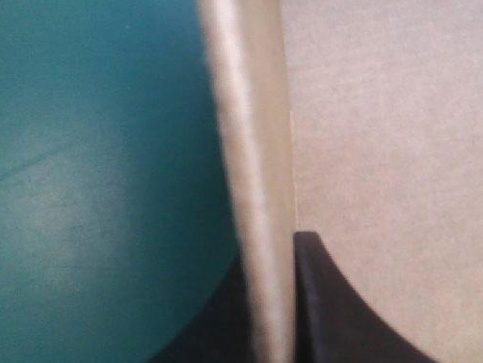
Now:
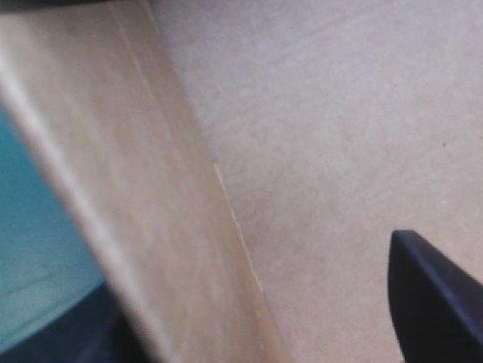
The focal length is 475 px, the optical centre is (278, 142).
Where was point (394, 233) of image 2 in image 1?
on the gripper
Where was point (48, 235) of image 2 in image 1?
[62, 70]
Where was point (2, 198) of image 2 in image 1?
[9, 19]
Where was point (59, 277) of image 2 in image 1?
[72, 121]
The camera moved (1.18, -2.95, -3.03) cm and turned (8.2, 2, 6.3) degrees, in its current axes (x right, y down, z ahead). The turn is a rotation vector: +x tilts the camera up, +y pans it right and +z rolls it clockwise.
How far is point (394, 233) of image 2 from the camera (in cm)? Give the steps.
Match in image 1: it moves with the camera, so can't triangulate
Depth ≈ 11.6 cm
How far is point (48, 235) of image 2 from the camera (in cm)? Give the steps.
Match in image 1: (62, 70)
Lens distortion: small
With the camera's turn undone = (62, 70) rotated by (-8.2, -2, -6.3) degrees = (41, 163)
Parallax in y = 163 − 235 = -72 px
Pixels from centre = 163 − 142 = 21 px
Depth = (focal length × move down − pixels from centre × move ahead) / parallax = (475 × (-2.95) − 21 × (-3.03)) / (-72) = (-1401.25 − (-63.63)) / (-72) = -1337.62 / (-72) = 18.6 cm
